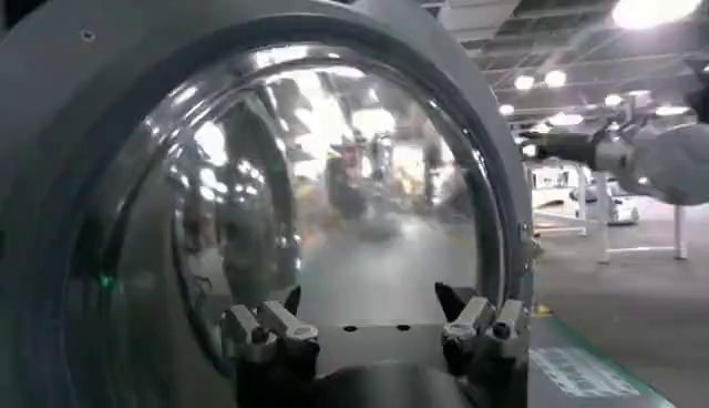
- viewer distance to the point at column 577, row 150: 64 cm
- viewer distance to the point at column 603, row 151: 60 cm
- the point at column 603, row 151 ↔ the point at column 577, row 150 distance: 4 cm
